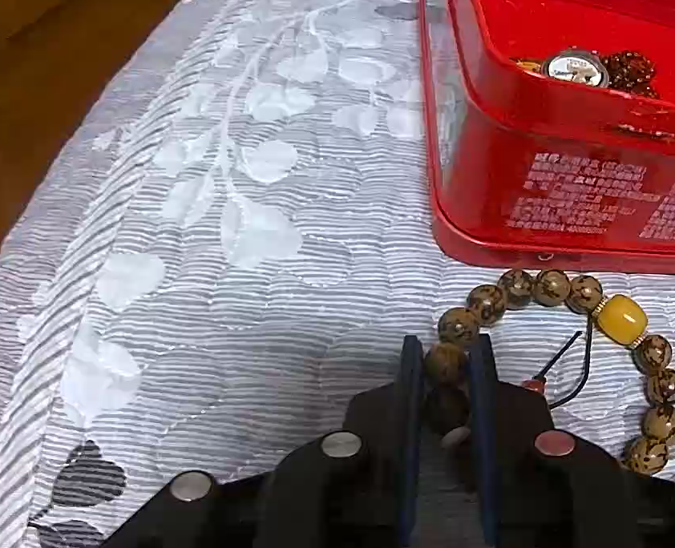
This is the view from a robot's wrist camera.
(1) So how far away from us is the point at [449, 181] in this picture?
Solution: Around 13.3 cm.
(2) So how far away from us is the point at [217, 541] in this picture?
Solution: Around 6.7 cm.
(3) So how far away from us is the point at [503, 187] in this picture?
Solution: Around 11.9 cm.
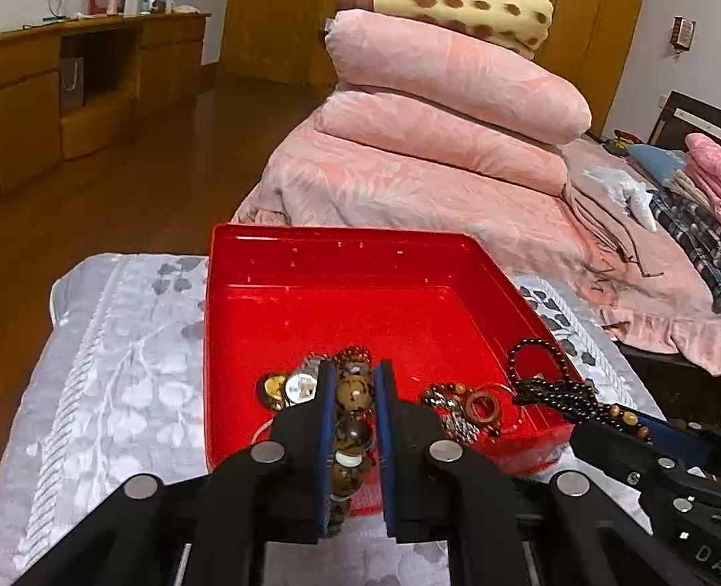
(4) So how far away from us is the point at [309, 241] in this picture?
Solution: Around 36.3 cm.
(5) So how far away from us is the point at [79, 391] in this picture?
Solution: Around 23.9 cm.
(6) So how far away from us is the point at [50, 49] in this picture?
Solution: Around 104.2 cm.
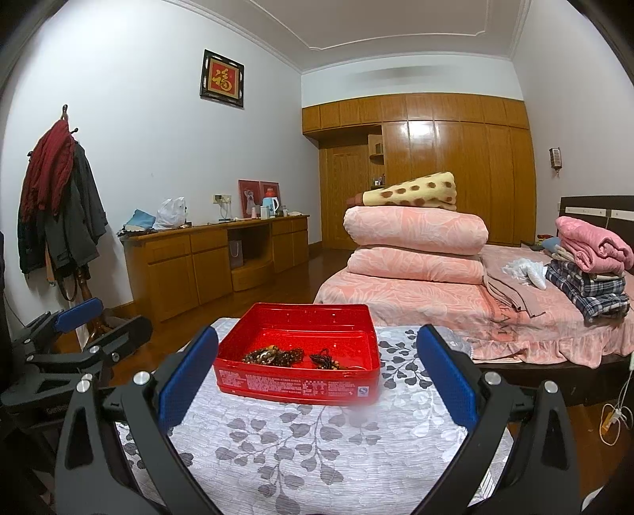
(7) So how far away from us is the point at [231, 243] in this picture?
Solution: Around 203.2 cm.
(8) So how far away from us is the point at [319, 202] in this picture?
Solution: Around 431.2 cm.
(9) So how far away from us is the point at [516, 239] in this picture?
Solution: Around 254.3 cm.
